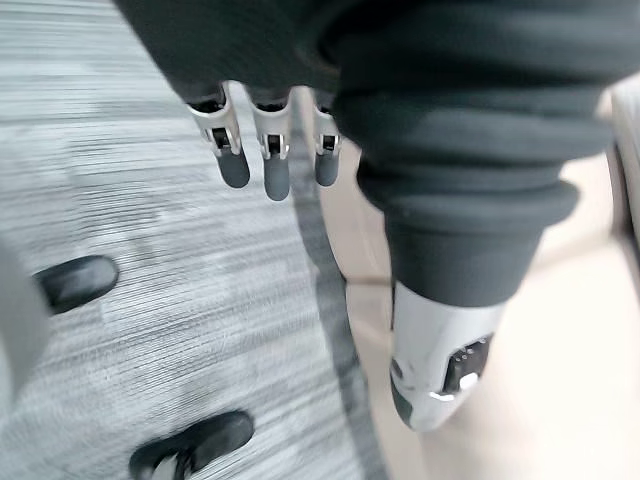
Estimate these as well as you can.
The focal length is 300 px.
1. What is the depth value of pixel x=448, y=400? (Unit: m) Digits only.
0.084
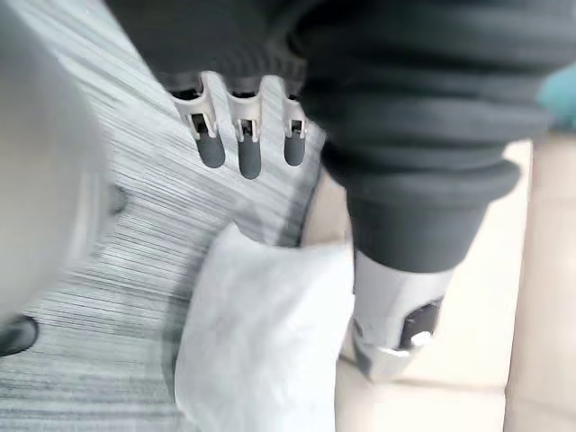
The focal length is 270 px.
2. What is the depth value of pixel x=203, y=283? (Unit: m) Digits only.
0.581
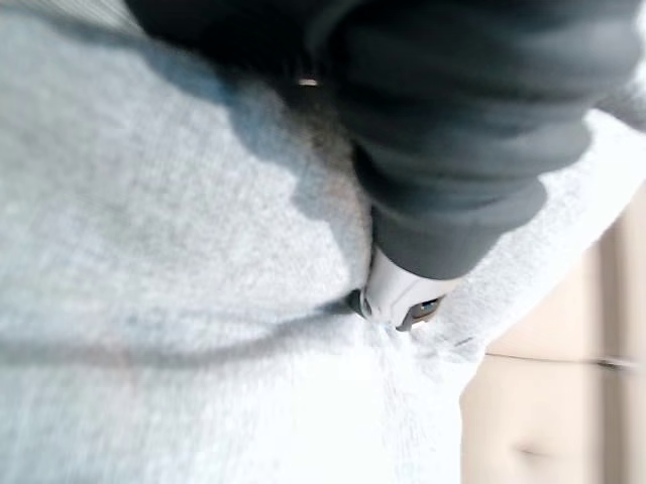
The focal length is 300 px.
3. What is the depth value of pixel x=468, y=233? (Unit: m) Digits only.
0.065
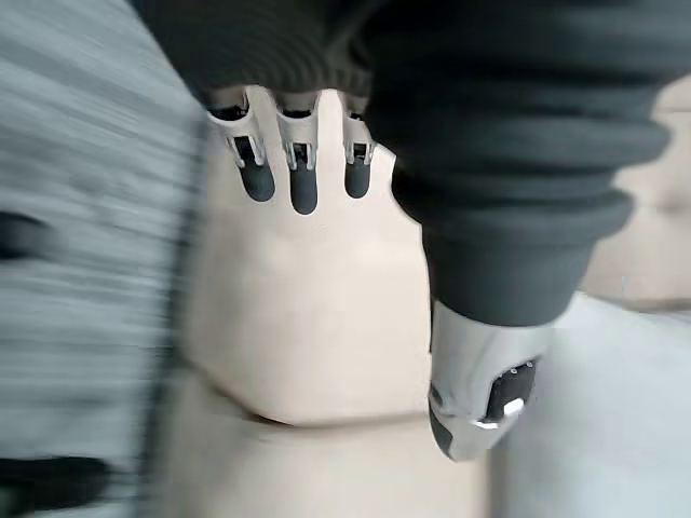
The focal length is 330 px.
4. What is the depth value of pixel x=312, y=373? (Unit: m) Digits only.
0.264
